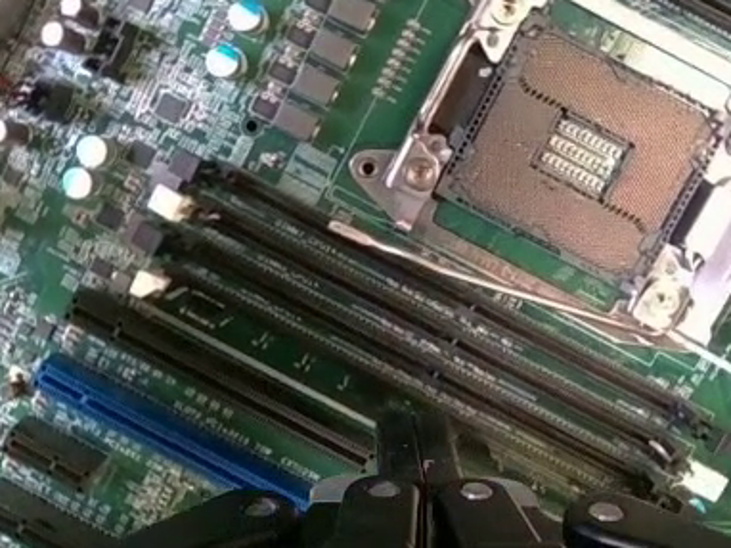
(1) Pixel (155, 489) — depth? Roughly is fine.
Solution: around 213 millimetres
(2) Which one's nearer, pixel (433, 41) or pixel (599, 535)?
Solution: pixel (599, 535)
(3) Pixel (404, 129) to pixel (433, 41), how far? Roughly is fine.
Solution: around 24 millimetres
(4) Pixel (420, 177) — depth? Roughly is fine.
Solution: around 190 millimetres
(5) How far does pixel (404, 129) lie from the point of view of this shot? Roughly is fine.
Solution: around 194 millimetres
